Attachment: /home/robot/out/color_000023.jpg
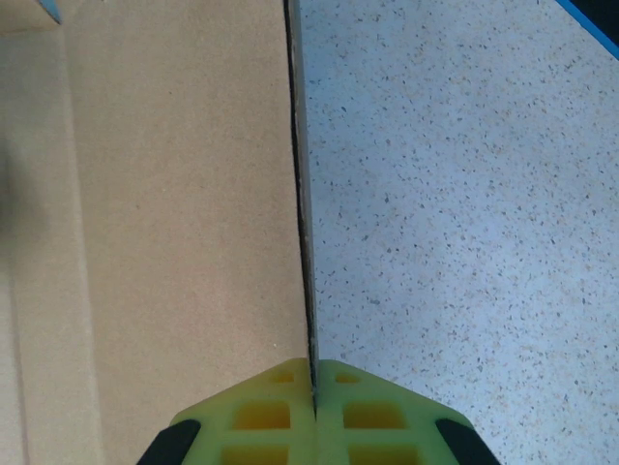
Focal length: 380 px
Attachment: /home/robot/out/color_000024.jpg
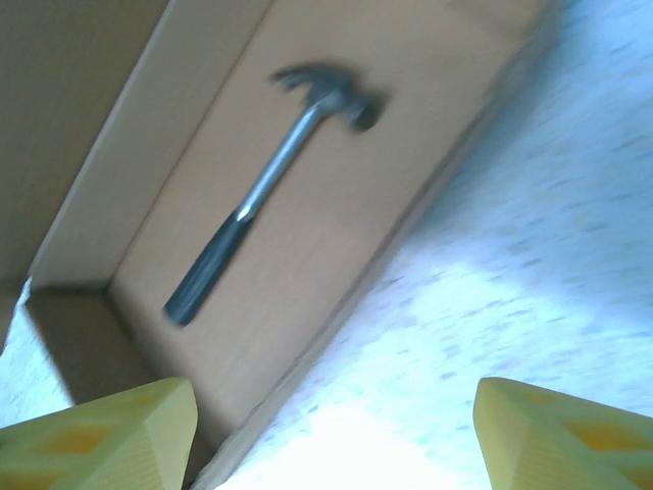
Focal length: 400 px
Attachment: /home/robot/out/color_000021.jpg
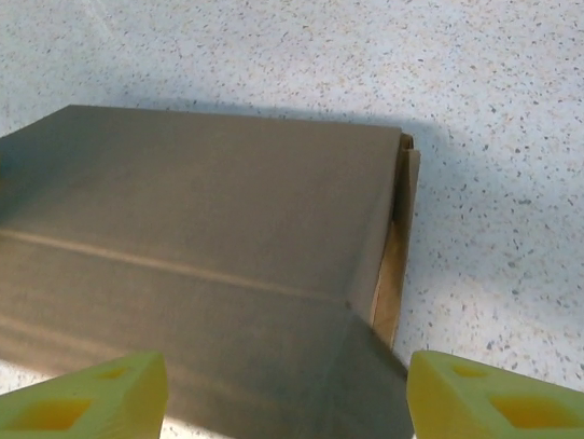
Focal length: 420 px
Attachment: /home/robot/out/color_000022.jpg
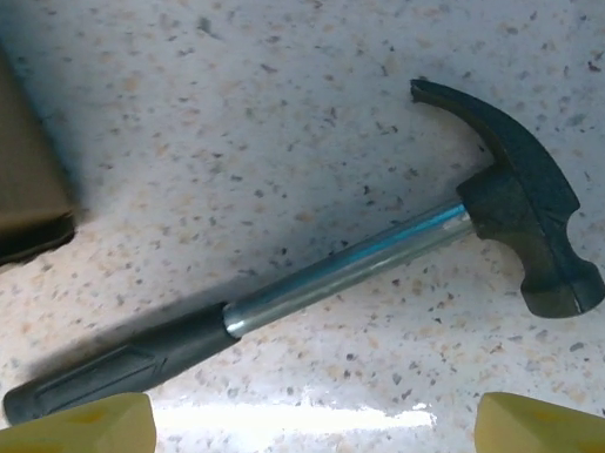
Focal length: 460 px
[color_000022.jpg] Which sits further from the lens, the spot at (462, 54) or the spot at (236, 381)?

the spot at (236, 381)

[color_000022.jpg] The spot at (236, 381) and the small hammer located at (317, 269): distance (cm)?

roughly 4.5 centimetres

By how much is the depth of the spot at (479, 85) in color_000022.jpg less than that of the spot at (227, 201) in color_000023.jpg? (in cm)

13.0 centimetres

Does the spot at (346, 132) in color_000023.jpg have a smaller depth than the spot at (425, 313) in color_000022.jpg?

no

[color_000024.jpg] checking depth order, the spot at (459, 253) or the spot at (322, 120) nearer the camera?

the spot at (459, 253)

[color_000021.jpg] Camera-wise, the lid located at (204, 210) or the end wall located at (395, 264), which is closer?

the lid

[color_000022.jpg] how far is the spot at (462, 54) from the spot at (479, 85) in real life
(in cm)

roughly 0.9 centimetres

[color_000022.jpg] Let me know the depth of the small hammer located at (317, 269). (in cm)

roughly 12.0 centimetres

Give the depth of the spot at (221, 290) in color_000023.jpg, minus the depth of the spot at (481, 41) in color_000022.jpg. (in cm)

13.2 centimetres

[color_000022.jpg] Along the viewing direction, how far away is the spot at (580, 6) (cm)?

roughly 11.0 centimetres

